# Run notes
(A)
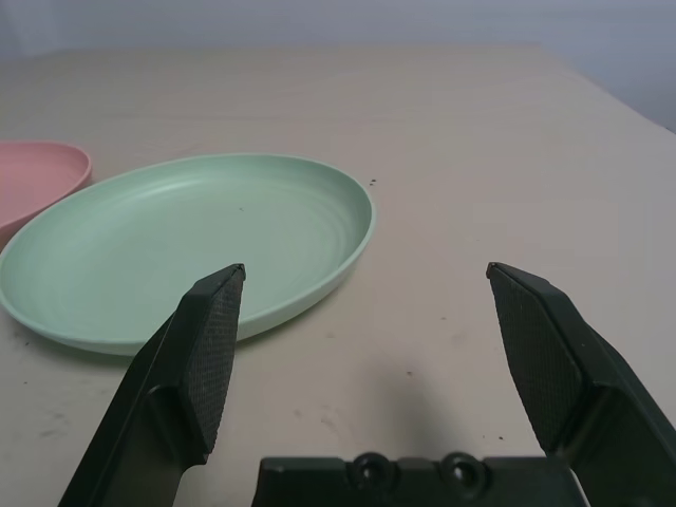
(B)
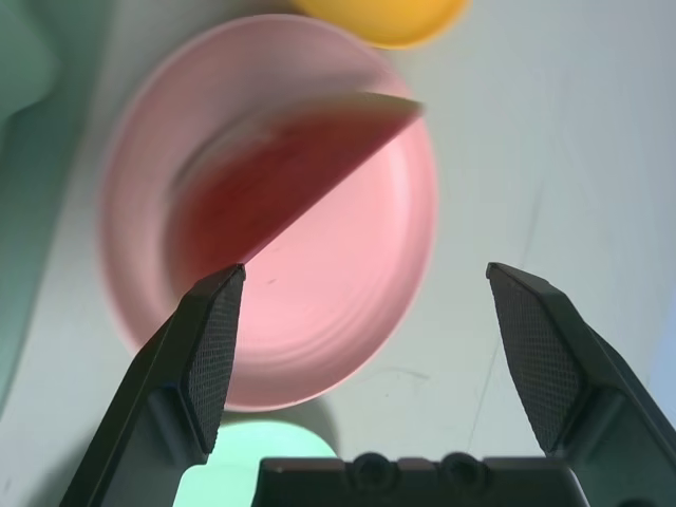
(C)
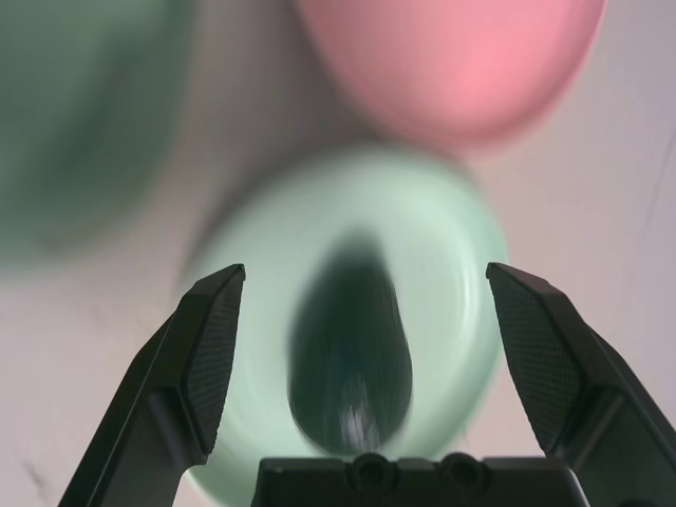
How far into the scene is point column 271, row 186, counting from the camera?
approx. 18.0 cm
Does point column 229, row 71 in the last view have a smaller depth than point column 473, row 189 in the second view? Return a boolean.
true
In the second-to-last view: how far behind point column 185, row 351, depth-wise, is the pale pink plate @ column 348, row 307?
approx. 16.6 cm
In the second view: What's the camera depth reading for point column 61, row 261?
approx. 16.7 cm
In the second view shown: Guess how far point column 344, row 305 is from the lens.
approx. 24.9 cm
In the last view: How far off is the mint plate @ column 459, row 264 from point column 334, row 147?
approx. 9.8 cm
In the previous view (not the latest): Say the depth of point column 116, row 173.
approx. 17.4 cm
